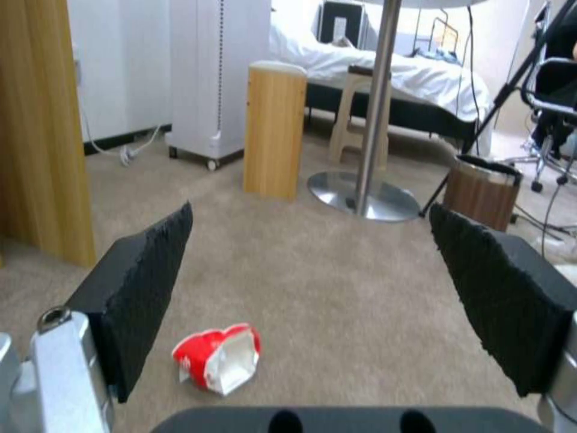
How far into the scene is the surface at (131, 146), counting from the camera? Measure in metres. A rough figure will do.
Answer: 1.62
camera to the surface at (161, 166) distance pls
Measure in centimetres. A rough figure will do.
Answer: 144
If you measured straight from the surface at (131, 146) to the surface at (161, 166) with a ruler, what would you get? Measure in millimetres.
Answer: 325
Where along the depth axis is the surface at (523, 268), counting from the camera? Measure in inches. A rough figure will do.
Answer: 3
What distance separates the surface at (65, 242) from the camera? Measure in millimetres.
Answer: 735
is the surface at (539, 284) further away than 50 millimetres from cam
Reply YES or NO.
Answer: YES
